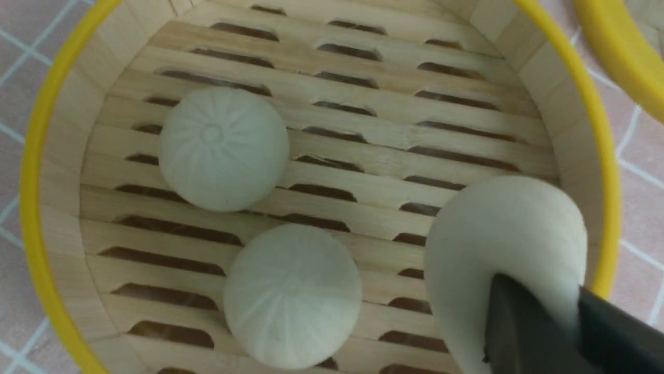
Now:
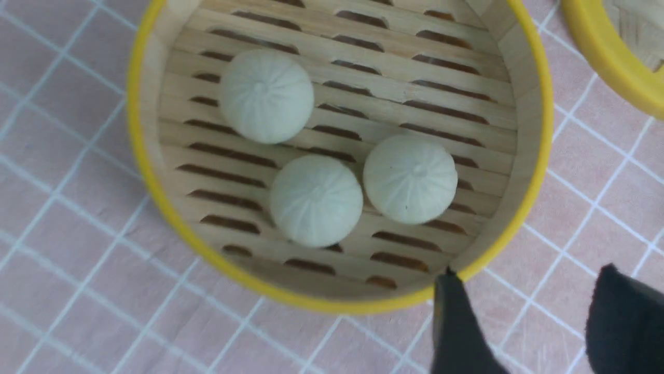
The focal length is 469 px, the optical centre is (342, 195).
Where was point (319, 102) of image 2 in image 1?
[297, 153]
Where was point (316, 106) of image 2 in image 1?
[294, 158]
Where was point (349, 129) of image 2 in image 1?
[339, 187]
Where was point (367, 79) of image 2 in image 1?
[358, 122]
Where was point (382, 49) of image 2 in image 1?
[375, 85]
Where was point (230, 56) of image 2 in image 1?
[180, 99]
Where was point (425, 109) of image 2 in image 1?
[436, 158]
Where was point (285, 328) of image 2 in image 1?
out of view
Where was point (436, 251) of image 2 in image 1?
hidden
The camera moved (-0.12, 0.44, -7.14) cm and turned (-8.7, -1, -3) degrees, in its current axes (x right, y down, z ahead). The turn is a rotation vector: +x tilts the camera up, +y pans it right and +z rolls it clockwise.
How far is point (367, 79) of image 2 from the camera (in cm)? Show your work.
Same point in image 1: (358, 122)
Lens distortion: small
Corrected for the turn = (358, 122) rotated by (8.7, 1, 3) degrees = (373, 48)
Parallax in y = 48 − 79 = -31 px
Pixels from centre = 48 − 195 = -147 px
Depth = (focal length × move down − pixels from centre × move ahead) / parallax = (469 × 0.44 − (-147) × (-7.14)) / (-31) = (206.36 − 1049.58) / (-31) = -843.22 / (-31) = 27.2 cm
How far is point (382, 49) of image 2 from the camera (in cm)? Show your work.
Same point in image 1: (375, 85)
Lens distortion: small
Corrected for the turn = (375, 85) rotated by (8.7, 1, 3) degrees = (393, 9)
Parallax in y = 9 − 49 = -40 px
Pixels from centre = 9 − 195 = -186 px
Depth = (focal length × move down − pixels from centre × move ahead) / parallax = (469 × 0.44 − (-186) × (-7.14)) / (-40) = (206.36 − 1328.04) / (-40) = -1121.68 / (-40) = 28.0 cm
